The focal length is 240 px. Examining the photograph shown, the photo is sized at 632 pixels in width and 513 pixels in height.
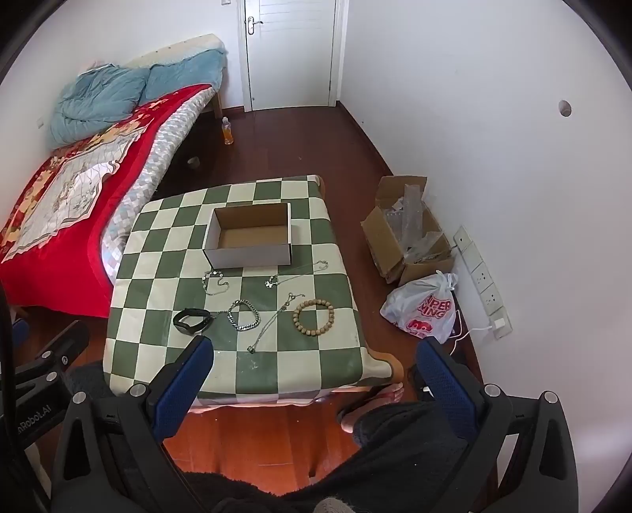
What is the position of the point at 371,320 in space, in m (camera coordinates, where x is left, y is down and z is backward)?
(-0.223, 0.201, -0.912)

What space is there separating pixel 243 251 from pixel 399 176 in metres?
0.745

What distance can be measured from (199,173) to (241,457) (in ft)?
5.199

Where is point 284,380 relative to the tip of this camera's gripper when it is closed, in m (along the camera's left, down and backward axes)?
(0.051, 0.156, -0.256)

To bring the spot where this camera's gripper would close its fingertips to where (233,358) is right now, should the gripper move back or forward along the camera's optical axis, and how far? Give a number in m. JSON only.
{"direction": "forward", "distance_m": 0.273}

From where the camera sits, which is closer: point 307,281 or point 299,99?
point 307,281

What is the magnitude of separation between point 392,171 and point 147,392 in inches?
59.53

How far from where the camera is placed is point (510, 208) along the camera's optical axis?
1.764 feet

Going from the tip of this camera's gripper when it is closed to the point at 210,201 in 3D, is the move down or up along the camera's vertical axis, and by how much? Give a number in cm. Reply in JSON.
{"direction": "up", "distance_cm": 22.6}

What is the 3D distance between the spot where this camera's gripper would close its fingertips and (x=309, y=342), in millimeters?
313

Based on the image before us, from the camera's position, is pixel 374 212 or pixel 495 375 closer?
pixel 495 375

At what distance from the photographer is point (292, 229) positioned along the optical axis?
0.570m

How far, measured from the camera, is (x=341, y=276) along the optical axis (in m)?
0.505

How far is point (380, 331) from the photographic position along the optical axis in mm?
884

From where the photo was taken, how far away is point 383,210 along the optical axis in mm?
1041

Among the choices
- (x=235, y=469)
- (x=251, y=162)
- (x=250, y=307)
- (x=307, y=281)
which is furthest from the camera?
(x=251, y=162)

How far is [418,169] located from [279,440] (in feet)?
4.190

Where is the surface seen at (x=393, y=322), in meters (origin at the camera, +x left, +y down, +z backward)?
(-0.297, 0.203, -0.862)

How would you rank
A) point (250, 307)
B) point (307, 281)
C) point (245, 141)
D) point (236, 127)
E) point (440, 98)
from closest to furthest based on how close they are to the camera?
point (250, 307)
point (307, 281)
point (440, 98)
point (245, 141)
point (236, 127)

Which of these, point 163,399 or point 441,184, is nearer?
point 163,399

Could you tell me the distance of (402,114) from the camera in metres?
1.045

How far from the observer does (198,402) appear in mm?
364

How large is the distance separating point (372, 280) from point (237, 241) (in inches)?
25.29

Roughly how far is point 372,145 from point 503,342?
57.53 inches

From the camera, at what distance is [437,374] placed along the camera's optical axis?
83mm

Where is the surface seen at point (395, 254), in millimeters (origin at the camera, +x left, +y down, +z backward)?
(-303, -51, -869)

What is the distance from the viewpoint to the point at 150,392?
0.061 metres
